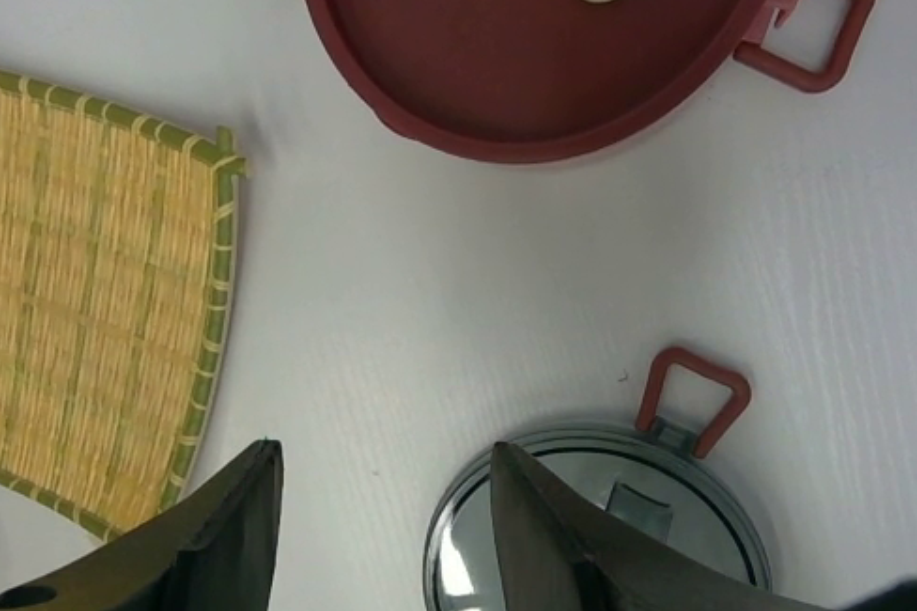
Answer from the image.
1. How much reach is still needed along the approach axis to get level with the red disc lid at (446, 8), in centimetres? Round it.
15 cm
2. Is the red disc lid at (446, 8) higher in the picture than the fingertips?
yes
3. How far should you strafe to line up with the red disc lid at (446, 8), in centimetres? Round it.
2 cm to the right
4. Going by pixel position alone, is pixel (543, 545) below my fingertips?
yes
